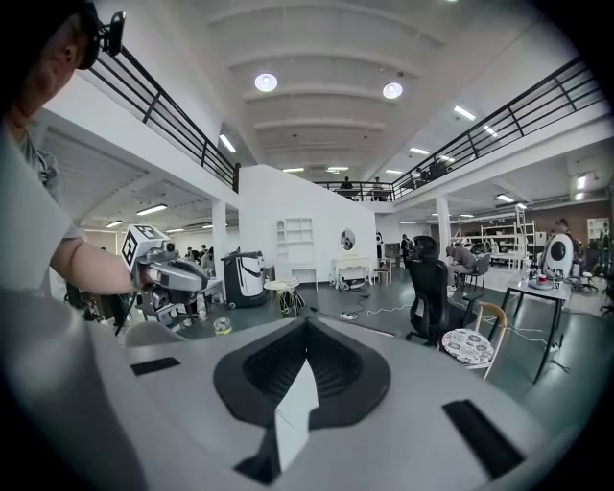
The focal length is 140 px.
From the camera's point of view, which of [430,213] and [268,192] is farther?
[430,213]

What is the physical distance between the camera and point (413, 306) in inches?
46.11

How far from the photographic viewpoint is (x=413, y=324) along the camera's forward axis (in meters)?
1.08

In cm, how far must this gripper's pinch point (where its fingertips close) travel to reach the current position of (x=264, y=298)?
304.0

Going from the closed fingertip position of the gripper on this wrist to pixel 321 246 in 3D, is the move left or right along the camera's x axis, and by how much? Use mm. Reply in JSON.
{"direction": "right", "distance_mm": 385}

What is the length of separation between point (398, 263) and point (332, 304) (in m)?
5.56

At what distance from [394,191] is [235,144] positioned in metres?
6.99

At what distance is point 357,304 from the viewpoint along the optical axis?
2498 millimetres

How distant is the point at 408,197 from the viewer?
435.4 cm

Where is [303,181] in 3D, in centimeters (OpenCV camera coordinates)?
(-11.7, -183.4, 381.0)

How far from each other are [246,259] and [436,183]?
5145 mm

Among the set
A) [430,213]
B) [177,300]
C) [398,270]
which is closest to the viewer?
[177,300]

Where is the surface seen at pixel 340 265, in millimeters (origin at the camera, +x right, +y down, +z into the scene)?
(824, 445, 3643)

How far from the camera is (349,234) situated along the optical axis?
12.915ft

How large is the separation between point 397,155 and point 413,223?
3864mm

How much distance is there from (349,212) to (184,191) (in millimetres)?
4236

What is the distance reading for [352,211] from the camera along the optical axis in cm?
392.3

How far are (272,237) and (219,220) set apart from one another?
1.42 m

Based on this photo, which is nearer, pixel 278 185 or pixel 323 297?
pixel 323 297

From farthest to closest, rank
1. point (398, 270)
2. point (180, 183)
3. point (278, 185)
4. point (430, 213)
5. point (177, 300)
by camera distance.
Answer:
point (430, 213)
point (398, 270)
point (278, 185)
point (180, 183)
point (177, 300)

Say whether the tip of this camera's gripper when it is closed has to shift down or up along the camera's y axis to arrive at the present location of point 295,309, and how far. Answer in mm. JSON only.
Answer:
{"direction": "down", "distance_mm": 929}

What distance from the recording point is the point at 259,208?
150.67 inches

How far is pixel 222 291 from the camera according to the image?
9.722 ft

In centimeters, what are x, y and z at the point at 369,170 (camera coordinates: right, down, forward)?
(351.6, -441.4, 730.3)

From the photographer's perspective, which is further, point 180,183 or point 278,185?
point 278,185

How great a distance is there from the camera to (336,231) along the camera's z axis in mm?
3910

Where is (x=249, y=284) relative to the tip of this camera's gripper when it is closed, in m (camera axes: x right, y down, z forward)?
(-1.111, 0.653, 2.540)
